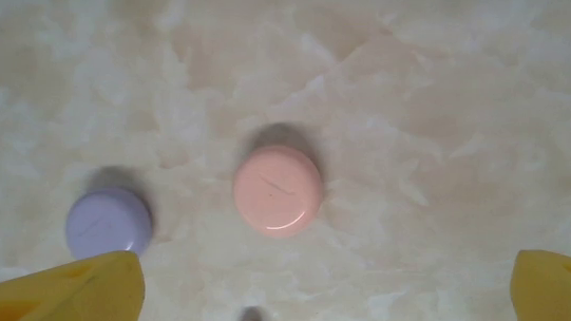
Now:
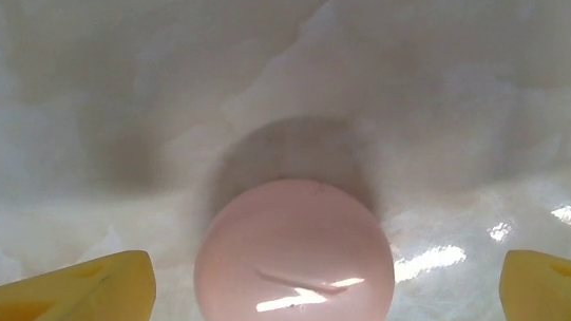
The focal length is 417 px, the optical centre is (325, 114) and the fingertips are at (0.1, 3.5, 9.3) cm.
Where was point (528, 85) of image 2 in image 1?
[404, 130]
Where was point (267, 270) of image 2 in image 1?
[264, 175]
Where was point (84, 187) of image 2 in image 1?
[199, 130]
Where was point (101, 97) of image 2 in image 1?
[219, 93]
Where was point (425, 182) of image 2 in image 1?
[349, 166]
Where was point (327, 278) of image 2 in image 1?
[288, 187]
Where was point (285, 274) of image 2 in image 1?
[271, 179]
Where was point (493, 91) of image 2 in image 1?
[387, 130]
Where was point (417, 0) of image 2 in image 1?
[359, 82]
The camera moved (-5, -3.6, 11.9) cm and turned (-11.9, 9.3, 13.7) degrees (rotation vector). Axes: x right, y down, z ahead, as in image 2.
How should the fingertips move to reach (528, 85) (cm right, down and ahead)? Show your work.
Match in image 1: (404, 130)
Lens distortion: small
With the camera's turn undone = (404, 130) rotated by (11.9, -9.3, -13.7) degrees = (328, 33)
Disparity in x = 328 − 528 = -200 px
Pixels from centre = 328 − 325 = 3 px
Depth = (focal length × move right − pixels from centre × move ahead) / disparity = (417 × (-5) − 3 × 11.9) / (-200) = (-2085 − 35.7) / (-200) = -2120.7 / (-200) = 10.6 cm
Right of the camera = (x − centre x) × depth / focal length = (528 − 325) × 10.6 / 417 = 5.2 cm
Down from the camera = (y − centre y) × depth / focal length = (85 − 114) × 10.6 / 417 = -0.7 cm
From the fingertips = (right, down, depth) − fingertips = (5.2, -0.7, 10.6) − (0.1, 3.5, 9.3) = (5.1, -4.2, 1.3) cm
If I closed now, would that point be between the fingertips? no
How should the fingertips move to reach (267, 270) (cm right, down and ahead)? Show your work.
Match in image 1: (264, 175)
Lens distortion: small
With the camera's turn undone = (264, 175) rotated by (11.9, -9.3, -13.7) degrees = (201, 110)
Disparity in y = 110 − 270 = -160 px
Pixels from centre = 110 − 114 = -4 px
Depth = (focal length × move down − pixels from centre × move ahead) / disparity = (417 × (-3.6) − (-4) × 11.9) / (-160) = (-1501.2 − (-47.6)) / (-160) = -1453.6 / (-160) = 9.1 cm
Right of the camera = (x − centre x) × depth / focal length = (267 − 325) × 9.1 / 417 = -1.3 cm
Down from the camera = (y − centre y) × depth / focal length = (270 − 114) × 9.1 / 417 = 3.4 cm
From the fingertips = (right, down, depth) − fingertips = (-1.3, 3.4, 9.1) − (0.1, 3.5, 9.3) = (-1.4, -0.1, -0.2) cm
If I closed now, would that point be between the fingertips? yes
